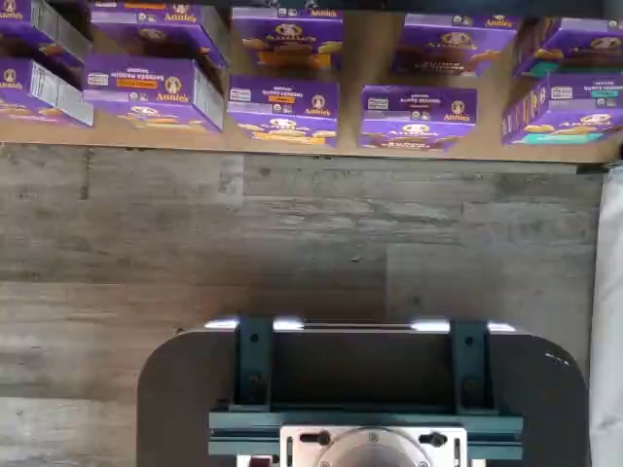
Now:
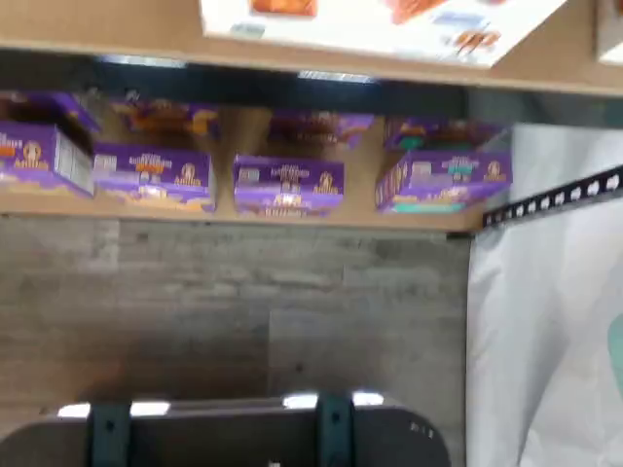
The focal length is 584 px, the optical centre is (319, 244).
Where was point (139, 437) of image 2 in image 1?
[282, 349]
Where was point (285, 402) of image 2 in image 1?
[414, 326]
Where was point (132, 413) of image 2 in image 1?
[275, 327]
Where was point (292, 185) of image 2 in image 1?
[422, 114]
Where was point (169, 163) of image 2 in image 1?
[300, 95]
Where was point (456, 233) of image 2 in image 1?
[587, 167]
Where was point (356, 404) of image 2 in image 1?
[491, 329]
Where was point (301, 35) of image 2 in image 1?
out of view
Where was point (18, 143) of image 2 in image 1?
[160, 77]
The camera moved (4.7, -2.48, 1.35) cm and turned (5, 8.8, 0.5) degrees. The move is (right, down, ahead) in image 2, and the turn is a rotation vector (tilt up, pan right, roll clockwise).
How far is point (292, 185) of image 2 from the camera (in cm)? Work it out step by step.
Match in image 1: (422, 114)
Lens distortion: small
Without the rotation = (422, 114) rotated by (-5, -8.8, -0.5) degrees = (329, 168)
Disparity in x = 329 - 292 = 37 px
Pixels from centre = 329 - 319 = 10 px
Depth = (focal length * move right - pixels from centre * move ahead) / disparity = (584 * 4.7 - 10 * 1.35) / 37 = (2744.8 - 13.5) / 37 = 2731.3 / 37 = 73.8 cm
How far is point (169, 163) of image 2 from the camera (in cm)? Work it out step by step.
Match in image 1: (300, 95)
Lens distortion: small
Without the rotation = (300, 95) rotated by (-5, -8.8, -0.5) degrees = (209, 147)
Disparity in x = 209 - 169 = 40 px
Pixels from centre = 209 - 319 = -110 px
Depth = (focal length * move right - pixels from centre * move ahead) / disparity = (584 * 4.7 - (-110) * 1.35) / 40 = (2744.8 - (-148.5)) / 40 = 2893.3 / 40 = 72.3 cm
